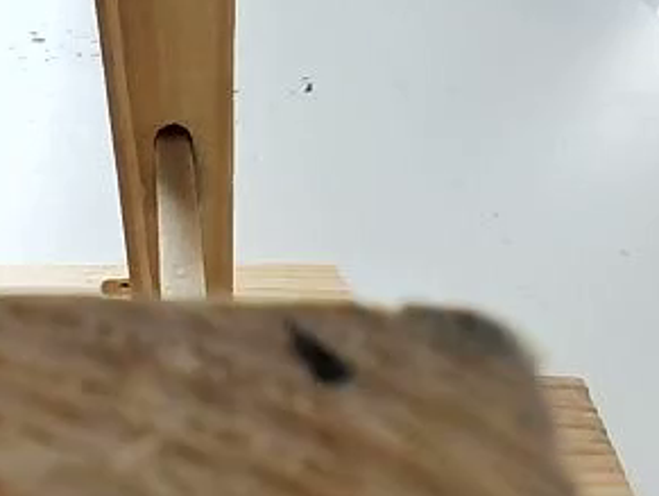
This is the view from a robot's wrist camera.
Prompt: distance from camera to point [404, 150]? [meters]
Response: 0.440

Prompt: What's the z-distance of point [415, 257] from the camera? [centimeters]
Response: 38.0

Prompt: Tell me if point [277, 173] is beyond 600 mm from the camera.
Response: nope

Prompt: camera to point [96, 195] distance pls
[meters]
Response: 0.347

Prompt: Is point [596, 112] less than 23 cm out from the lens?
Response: nope

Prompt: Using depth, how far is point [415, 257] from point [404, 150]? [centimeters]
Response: 8.6

